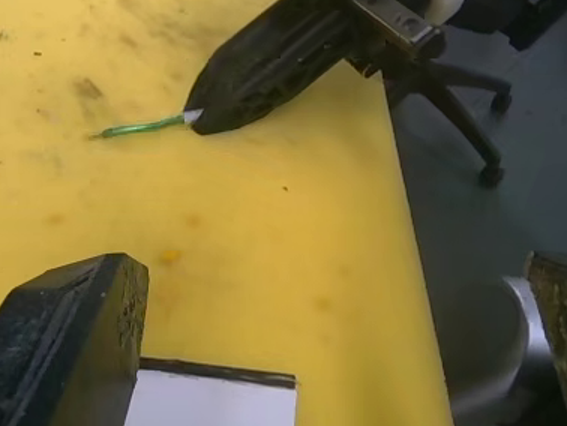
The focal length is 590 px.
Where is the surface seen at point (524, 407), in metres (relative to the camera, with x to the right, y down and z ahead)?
(0.139, 0.113, 0.336)

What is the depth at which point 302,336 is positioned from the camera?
7.20 inches

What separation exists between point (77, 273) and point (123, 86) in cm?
20.1

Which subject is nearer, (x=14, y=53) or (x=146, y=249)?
(x=146, y=249)

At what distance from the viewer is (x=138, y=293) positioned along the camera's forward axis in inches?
3.81

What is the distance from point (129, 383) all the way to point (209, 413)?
7.0 cm

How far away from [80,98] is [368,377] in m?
0.174

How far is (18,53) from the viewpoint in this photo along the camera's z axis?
0.919 ft

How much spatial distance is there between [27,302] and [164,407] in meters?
0.086

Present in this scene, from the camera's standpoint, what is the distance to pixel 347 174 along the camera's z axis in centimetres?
23.9

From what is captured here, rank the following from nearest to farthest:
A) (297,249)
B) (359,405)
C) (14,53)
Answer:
(359,405) → (297,249) → (14,53)

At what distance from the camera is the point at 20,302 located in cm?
7.6

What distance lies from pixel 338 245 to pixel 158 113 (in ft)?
0.335

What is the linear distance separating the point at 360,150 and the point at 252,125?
4.8cm

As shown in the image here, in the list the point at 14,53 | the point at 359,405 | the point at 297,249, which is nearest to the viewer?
the point at 359,405

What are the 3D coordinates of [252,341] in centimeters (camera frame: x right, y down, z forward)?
(-0.9, 3.9, 18.0)

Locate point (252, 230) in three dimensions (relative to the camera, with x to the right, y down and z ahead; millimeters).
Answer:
(-11, 7, 213)

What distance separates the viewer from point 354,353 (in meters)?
0.181

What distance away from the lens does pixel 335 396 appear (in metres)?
0.169

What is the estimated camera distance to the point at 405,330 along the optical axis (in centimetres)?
18.9

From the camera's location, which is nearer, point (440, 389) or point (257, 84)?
point (440, 389)

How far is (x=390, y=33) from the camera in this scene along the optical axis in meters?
0.215
